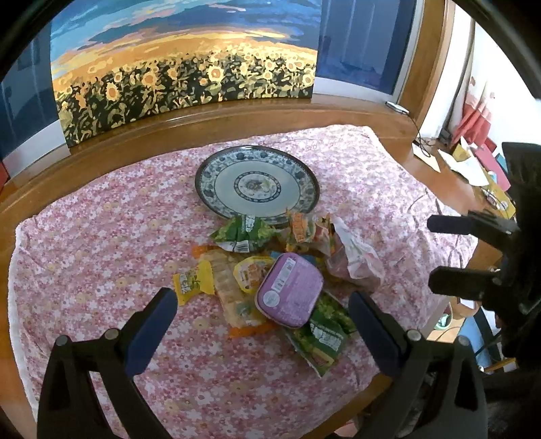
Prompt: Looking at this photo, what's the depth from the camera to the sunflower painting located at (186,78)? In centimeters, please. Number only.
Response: 25.2

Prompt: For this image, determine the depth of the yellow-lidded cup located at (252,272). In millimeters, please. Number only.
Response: 175

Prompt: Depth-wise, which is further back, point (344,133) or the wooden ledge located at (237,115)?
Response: point (344,133)

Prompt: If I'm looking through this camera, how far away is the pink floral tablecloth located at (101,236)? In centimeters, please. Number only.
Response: 21.2

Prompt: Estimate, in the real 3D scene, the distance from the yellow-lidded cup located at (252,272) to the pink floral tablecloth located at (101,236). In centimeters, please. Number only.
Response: 20.7

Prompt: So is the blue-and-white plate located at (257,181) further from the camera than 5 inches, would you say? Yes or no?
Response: yes

